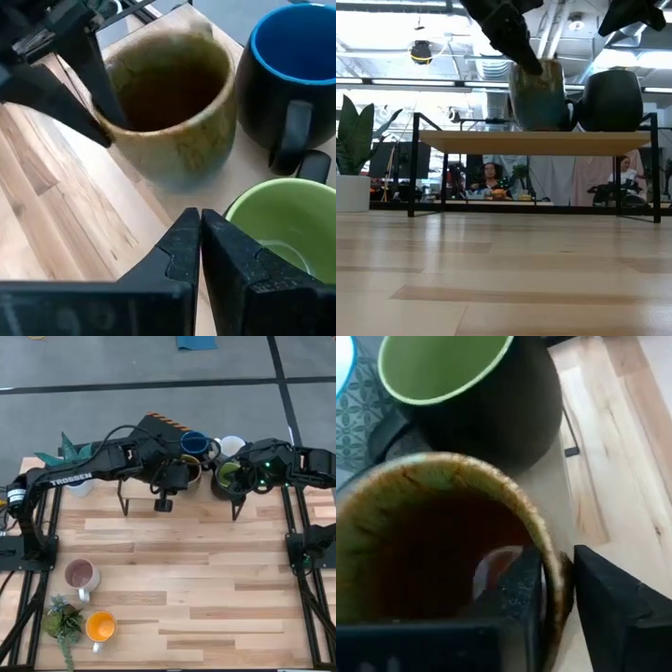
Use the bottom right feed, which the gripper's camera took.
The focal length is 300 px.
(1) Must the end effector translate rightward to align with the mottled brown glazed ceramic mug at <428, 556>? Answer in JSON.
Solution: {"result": false}
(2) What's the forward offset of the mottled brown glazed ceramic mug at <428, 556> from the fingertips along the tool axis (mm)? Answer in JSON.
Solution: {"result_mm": 45}
